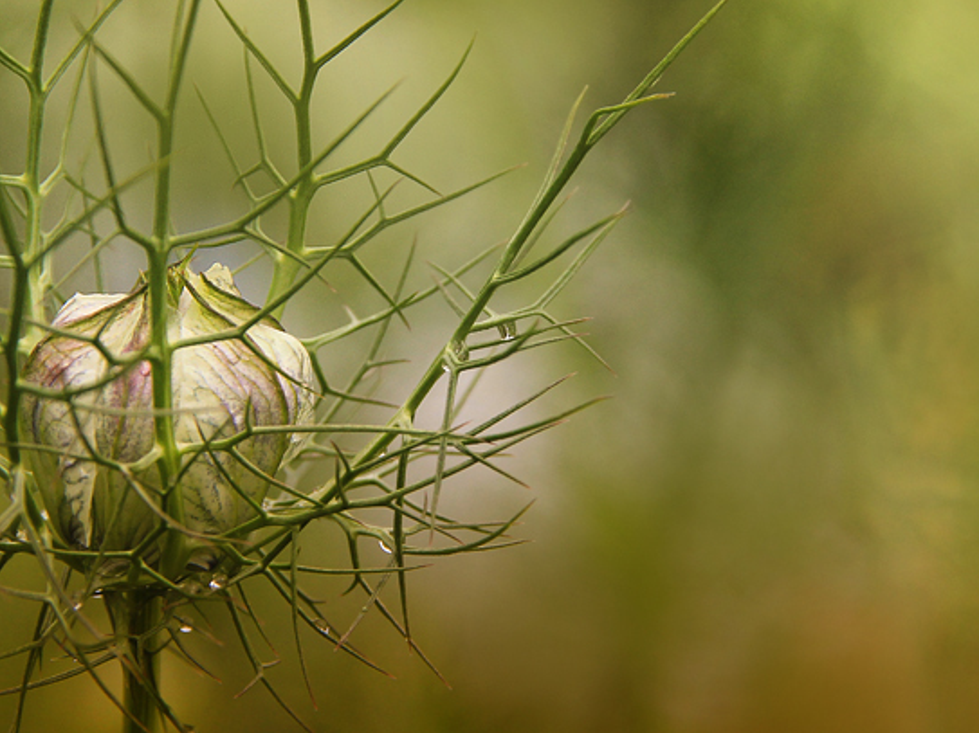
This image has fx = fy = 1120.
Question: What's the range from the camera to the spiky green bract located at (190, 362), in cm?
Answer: 7 cm.

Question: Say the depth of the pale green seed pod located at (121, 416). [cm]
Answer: 6 cm.

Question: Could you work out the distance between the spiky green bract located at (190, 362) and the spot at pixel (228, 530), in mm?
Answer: 10 mm.

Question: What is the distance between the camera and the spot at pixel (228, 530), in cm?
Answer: 7 cm.

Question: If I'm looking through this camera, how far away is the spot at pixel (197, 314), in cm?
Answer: 7 cm.

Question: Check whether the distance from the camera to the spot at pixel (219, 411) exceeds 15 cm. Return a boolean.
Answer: False

